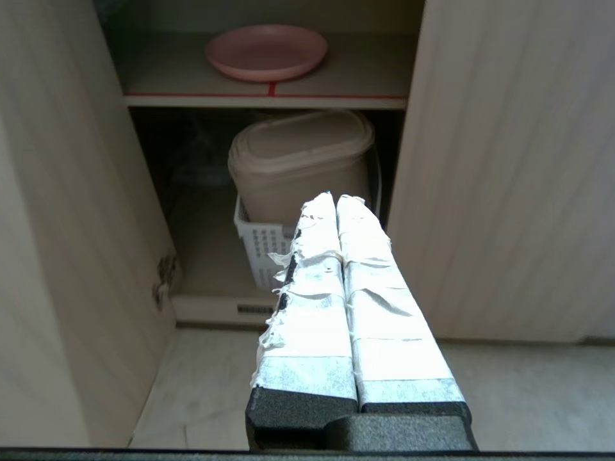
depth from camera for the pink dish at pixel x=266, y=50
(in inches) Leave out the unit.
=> 27.8
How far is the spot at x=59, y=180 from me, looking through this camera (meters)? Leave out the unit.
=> 0.454
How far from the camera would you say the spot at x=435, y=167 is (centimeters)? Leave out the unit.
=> 53.6
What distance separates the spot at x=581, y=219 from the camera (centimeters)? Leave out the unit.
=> 58.1
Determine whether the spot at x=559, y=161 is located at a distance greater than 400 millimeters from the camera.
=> Yes
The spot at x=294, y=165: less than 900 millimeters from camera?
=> Yes
